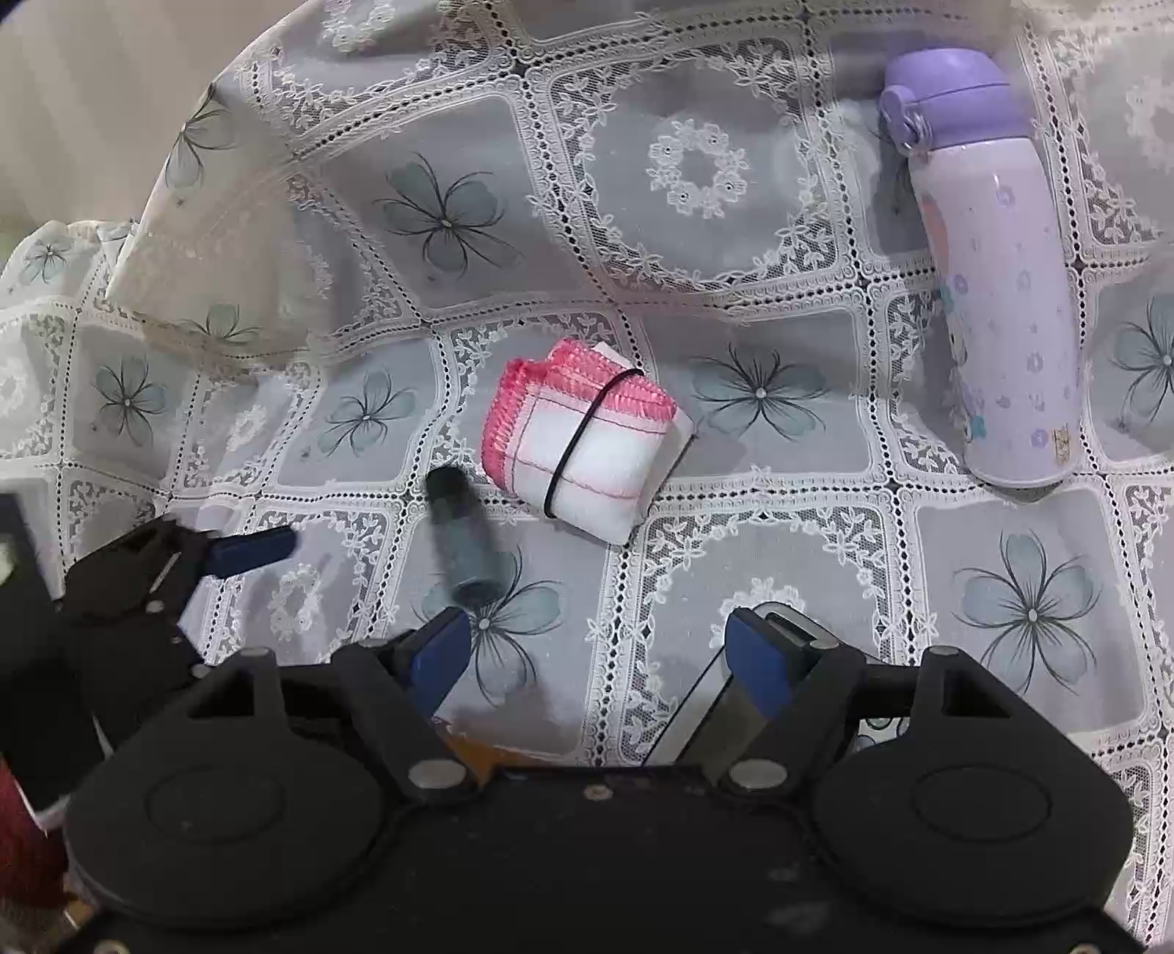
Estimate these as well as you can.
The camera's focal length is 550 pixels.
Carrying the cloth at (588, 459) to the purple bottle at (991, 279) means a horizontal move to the right in the frame.
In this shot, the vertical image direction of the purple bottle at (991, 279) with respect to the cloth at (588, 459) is up.
